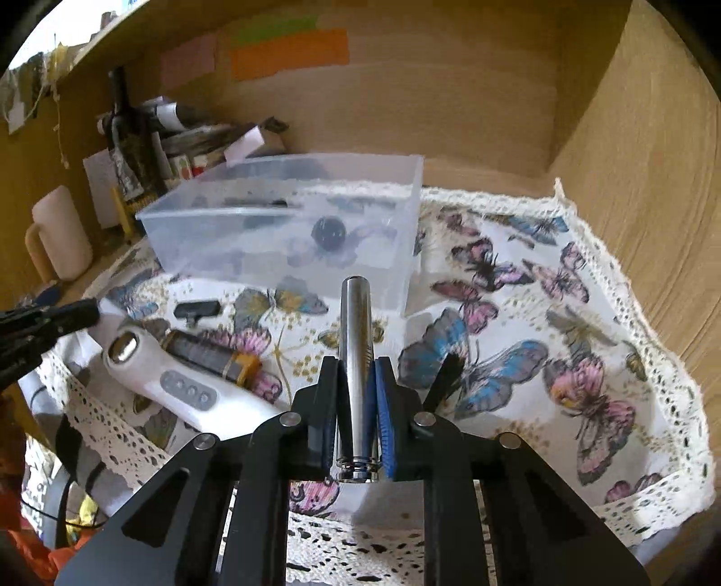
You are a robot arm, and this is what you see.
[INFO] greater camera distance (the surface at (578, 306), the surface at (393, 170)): The surface at (393, 170).
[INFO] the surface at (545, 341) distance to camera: 0.142 m.
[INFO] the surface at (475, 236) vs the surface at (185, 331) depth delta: 0.082 m.
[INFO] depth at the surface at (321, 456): 0.063 m.
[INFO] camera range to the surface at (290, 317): 0.198 m.
